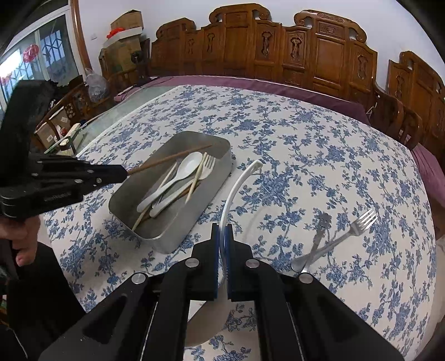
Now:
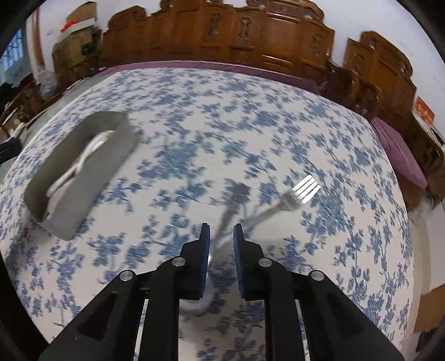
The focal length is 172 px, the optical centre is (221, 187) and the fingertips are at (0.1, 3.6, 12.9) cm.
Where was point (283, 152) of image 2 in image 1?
[351, 187]
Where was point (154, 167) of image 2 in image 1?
[255, 193]
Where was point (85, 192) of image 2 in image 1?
[193, 211]
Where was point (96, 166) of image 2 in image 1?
[205, 188]
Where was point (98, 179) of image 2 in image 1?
[205, 200]
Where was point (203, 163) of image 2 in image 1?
[295, 193]
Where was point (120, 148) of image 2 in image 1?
[222, 172]
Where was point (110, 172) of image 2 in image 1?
[213, 194]
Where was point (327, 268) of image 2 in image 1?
[376, 279]
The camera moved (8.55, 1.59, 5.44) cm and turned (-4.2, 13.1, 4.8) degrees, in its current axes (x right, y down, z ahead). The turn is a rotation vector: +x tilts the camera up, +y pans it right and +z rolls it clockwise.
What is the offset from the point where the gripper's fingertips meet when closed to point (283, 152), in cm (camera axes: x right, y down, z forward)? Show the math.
Match in image 1: (351, 187)
Lens distortion: significant, but it mostly cancels in the depth
With the camera's turn undone = (351, 187) rotated by (4.2, -13.1, -4.8) degrees = (297, 167)
Shift in y = 167 - 152 = 15 px
Pixels from centre = 167 - 187 = -20 px
Depth = (focal length × move down - pixels from centre × move ahead) / shift = (172 × 1.59 - (-20) × 5.44) / 15 = (273.48 - (-108.8)) / 15 = 382.28 / 15 = 25.5 cm
Right of the camera ≈ 9.8 cm
Down from the camera ≈ -5.5 cm
Offset = (right, down, depth) - fingertips = (9.8, -5.5, 25.5) - (0.1, 3.6, 12.9) = (9.7, -9.1, 12.6) cm
Between the fingers? no
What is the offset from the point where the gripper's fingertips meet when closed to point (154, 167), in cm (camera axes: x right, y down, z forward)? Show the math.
Match in image 1: (255, 193)
Lens distortion: too large to triangulate
Depth by eye ≈ 22.7 cm
Right of the camera ≈ -9.4 cm
Down from the camera ≈ -2.8 cm
Offset = (right, down, depth) - fingertips = (-9.4, -2.8, 22.7) - (0.1, 3.6, 12.9) = (-9.5, -6.4, 9.8) cm
Between the fingers? no
